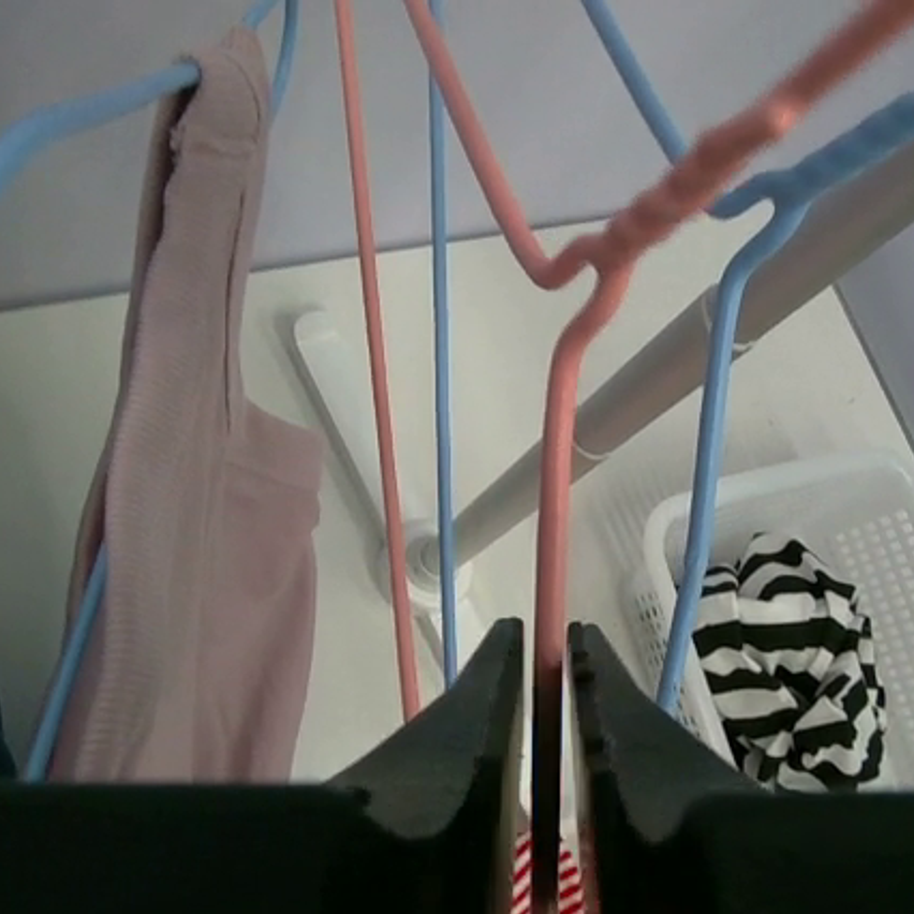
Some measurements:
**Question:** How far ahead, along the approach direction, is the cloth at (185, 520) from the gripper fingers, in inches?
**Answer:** Around 1.4 in

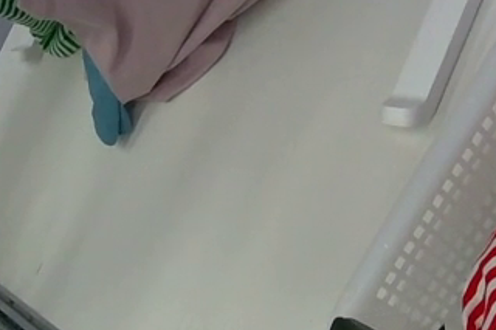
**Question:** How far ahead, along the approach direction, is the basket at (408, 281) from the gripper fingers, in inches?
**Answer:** Around 5.3 in

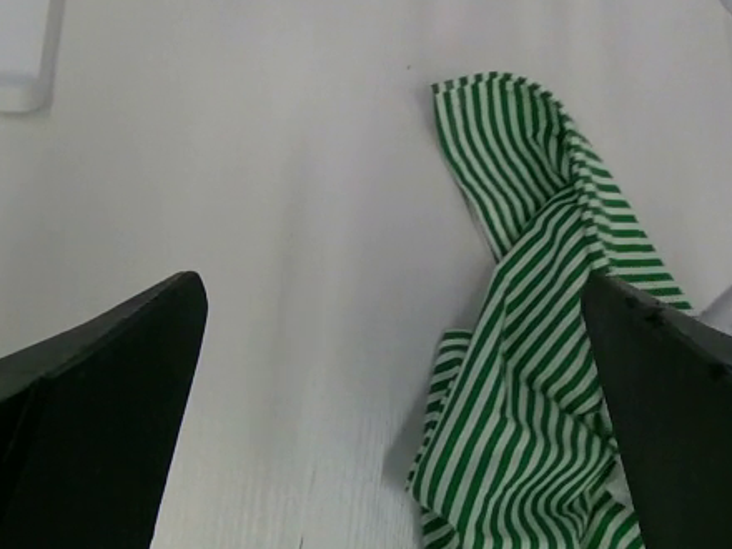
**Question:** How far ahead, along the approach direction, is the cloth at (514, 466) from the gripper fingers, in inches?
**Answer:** Around 1.3 in

